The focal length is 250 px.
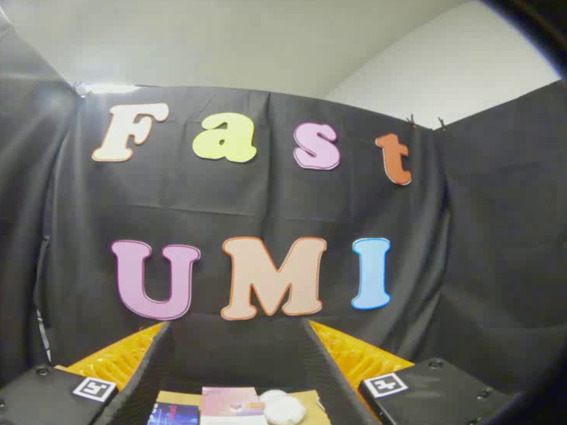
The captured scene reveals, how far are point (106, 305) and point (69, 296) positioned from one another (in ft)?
0.548

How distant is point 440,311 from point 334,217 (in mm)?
707

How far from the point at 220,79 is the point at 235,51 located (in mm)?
420

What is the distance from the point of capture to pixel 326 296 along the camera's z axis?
85.2 cm

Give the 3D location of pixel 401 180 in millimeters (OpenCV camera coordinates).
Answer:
(548, -172, 1068)

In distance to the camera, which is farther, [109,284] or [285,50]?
[285,50]

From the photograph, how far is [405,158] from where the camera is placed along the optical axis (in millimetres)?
1129

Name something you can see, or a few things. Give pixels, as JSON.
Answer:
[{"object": "dark book", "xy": [172, 419]}]

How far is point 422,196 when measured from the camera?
107.0 cm

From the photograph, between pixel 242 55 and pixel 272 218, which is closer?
pixel 272 218

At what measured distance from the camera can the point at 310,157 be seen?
987 millimetres

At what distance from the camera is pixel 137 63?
1653 mm

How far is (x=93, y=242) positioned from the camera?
0.708 meters

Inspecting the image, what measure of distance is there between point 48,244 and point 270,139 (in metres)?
1.007

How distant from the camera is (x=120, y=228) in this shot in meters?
0.752

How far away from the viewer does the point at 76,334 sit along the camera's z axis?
0.582 m

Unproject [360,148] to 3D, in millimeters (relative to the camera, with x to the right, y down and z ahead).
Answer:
(350, -330, 1069)

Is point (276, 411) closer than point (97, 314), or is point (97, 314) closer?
point (276, 411)
